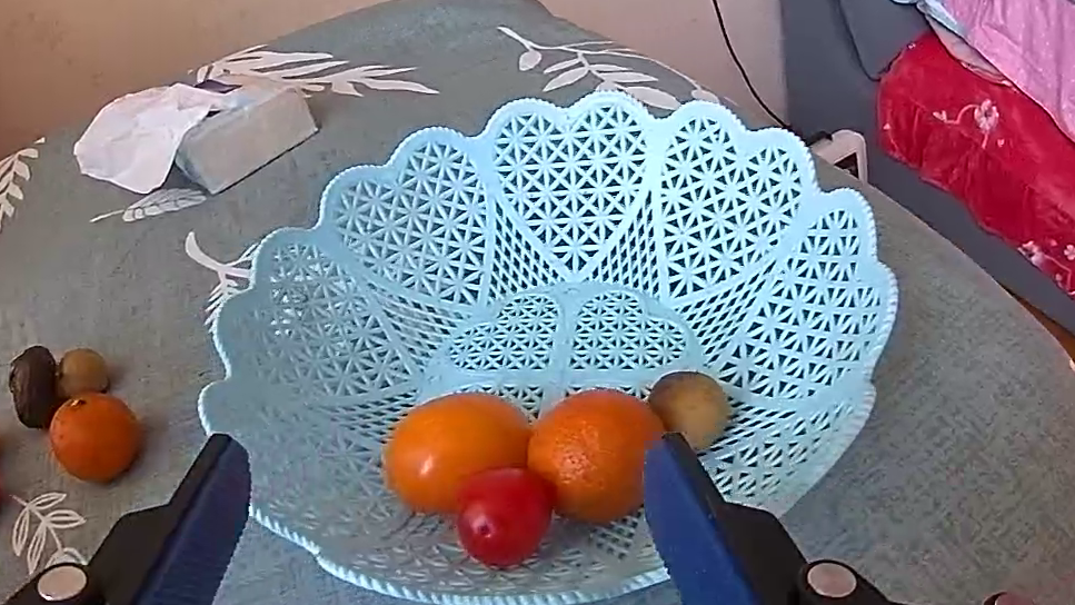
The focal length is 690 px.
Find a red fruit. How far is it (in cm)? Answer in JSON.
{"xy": [501, 515], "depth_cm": 16.4}
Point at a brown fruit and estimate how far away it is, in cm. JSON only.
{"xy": [690, 407], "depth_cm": 18.6}
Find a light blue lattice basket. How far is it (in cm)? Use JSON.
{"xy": [672, 198], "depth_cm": 26.3}
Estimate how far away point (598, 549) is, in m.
0.169
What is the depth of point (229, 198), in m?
0.424
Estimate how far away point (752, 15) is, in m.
1.403
